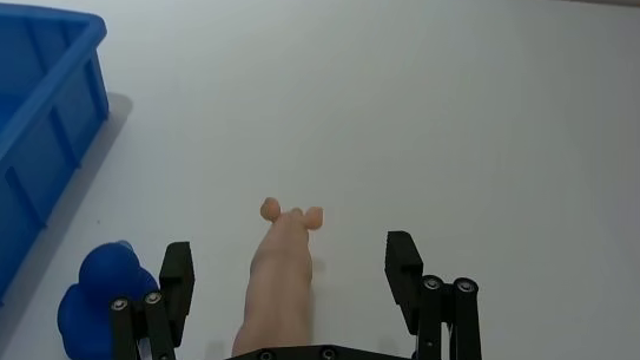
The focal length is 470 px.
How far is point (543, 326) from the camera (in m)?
0.236
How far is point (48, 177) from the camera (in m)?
0.261
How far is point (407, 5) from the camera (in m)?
0.475
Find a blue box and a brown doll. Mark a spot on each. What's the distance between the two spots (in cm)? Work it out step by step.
Blue box: pixel (4, 98), depth ≈ 33.8 cm
Brown doll: pixel (279, 295), depth ≈ 18.7 cm
Offset across the image ≈ 22.1 cm
Depth offset = 33.8 - 18.7 = 15.1 cm
Total distance = √(offset across the image² + depth offset²) = √(22.1² + 15.1²) = 26.8 cm
